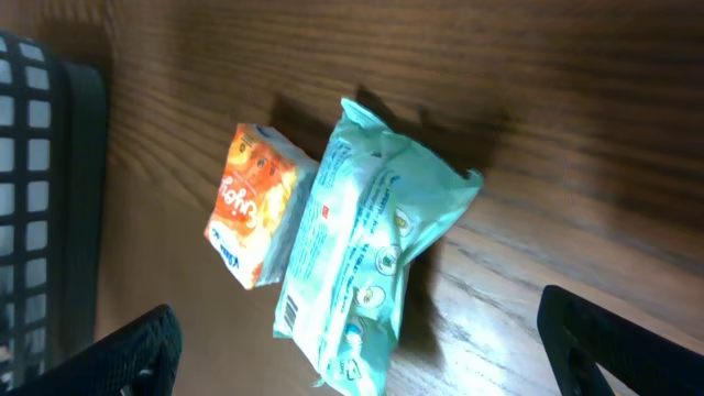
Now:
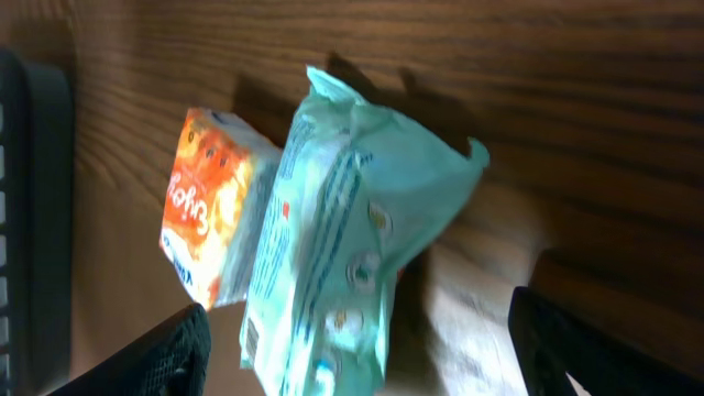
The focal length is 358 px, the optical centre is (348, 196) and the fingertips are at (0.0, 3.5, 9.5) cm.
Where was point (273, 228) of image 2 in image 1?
[312, 224]
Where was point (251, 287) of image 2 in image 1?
[289, 271]
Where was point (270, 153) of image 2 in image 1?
[308, 164]
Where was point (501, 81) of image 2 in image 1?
[492, 123]
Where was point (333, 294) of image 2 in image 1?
[366, 275]
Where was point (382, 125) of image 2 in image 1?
[403, 150]
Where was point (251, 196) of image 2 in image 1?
[292, 198]
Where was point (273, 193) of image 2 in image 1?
[312, 196]
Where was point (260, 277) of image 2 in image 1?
[298, 263]
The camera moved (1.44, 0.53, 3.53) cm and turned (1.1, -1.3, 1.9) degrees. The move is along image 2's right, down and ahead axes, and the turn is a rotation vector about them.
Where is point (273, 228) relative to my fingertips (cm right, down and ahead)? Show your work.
Match in image 1: (312, 224)
Lens distortion: small
Without the rotation = (312, 224) rotated by (-1.1, 1.3, -1.9) degrees = (321, 232)
Parallax in x = 321 - 273 = 48 px
Pixels from centre = 321 - 348 = -27 px
Depth = (focal length * move right - pixels from centre * move ahead) / parallax = (358 * 1.44 - (-27) * 3.53) / 48 = (515.52 - (-95.31)) / 48 = 610.83 / 48 = 12.7 cm
Right of the camera = (x - centre x) * depth / focal length = (273 - 348) * 12.7 / 358 = -2.7 cm
Down from the camera = (y - centre y) * depth / focal length = (228 - 196) * 12.7 / 358 = 1.1 cm
From the fingertips = (right, down, depth) - fingertips = (-2.7, 1.1, 12.7) - (0.0, 3.5, 9.5) = (-2.7, -2.4, 3.2) cm
Between the fingers? no
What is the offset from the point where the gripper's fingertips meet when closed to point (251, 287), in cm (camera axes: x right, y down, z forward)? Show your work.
Match in image 1: (289, 271)
Lens distortion: small
Without the rotation = (289, 271) rotated by (-1.1, 1.3, -1.9) degrees = (300, 280)
Parallax in x = 300 - 251 = 49 px
Pixels from centre = 300 - 348 = -48 px
Depth = (focal length * move right - pixels from centre * move ahead) / parallax = (358 * 1.44 - (-48) * 3.53) / 49 = (515.52 - (-169.44)) / 49 = 684.96 / 49 = 14.0 cm
Right of the camera = (x - centre x) * depth / focal length = (251 - 348) * 14.0 / 358 = -3.8 cm
Down from the camera = (y - centre y) * depth / focal length = (287 - 196) * 14.0 / 358 = 3.6 cm
From the fingertips = (right, down, depth) - fingertips = (-3.8, 3.6, 14.0) - (0.0, 3.5, 9.5) = (-3.8, 0.1, 4.5) cm
Between the fingers? no
